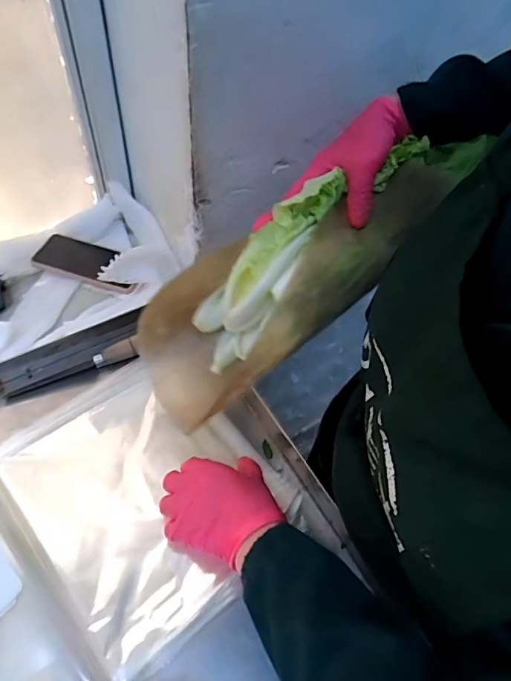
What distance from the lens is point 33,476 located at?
47.5 cm

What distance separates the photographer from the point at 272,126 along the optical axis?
0.491 meters

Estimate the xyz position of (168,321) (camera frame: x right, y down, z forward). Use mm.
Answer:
(-92, -20, 486)

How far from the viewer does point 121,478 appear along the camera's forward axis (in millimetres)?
502

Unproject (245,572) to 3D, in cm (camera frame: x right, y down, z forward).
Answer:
(-0.8, 19.5, 38.2)

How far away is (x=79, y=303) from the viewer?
26.07 inches

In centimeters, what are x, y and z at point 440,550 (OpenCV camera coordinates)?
(9.8, 11.2, 24.3)

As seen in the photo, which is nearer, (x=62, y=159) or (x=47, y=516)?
(x=47, y=516)

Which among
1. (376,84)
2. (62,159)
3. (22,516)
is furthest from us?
(62,159)

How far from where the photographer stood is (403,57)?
49.6 cm

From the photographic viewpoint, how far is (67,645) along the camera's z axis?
0.397 m

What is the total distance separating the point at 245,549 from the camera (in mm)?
392

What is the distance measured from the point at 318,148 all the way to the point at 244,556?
1.466 feet

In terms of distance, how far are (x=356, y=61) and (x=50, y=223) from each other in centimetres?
51.6

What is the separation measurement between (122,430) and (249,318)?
21.0cm

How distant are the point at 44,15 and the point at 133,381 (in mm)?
450

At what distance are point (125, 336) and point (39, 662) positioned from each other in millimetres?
361

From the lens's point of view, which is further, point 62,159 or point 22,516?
point 62,159

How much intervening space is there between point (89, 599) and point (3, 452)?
17.9 centimetres

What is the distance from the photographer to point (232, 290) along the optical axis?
1.438 ft

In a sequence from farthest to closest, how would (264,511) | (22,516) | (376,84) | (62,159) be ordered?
(62,159) > (376,84) > (22,516) > (264,511)

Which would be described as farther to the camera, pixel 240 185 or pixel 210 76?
pixel 240 185

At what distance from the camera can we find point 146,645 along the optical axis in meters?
0.412
